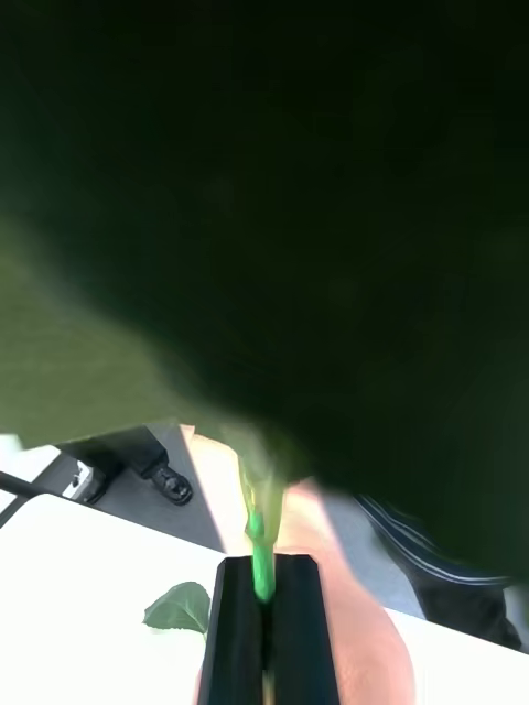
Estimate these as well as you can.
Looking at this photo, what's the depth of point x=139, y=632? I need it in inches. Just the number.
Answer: 21.7
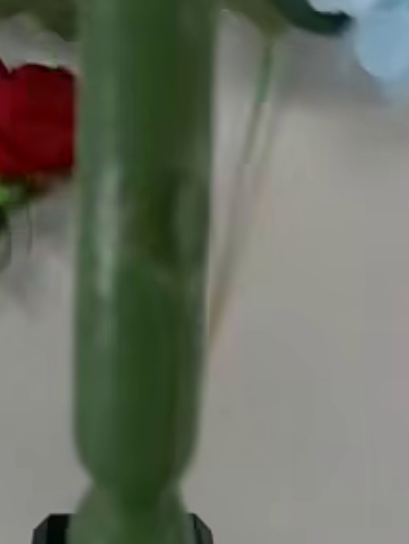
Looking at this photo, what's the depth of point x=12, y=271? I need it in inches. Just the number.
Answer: 18.4
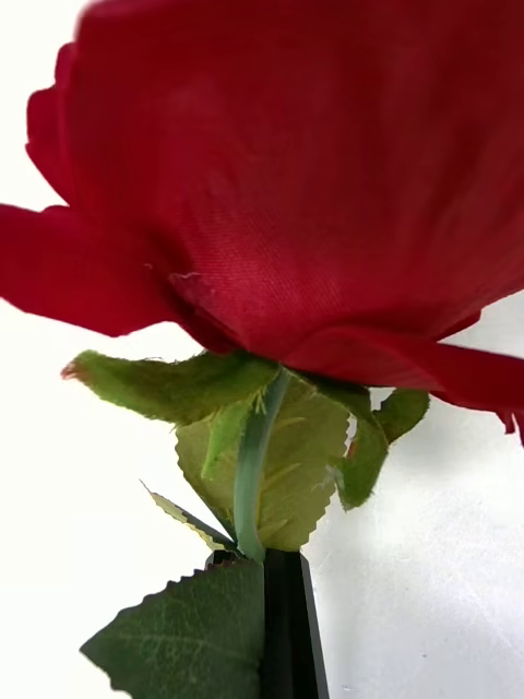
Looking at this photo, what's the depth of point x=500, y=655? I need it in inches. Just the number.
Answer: 5.7
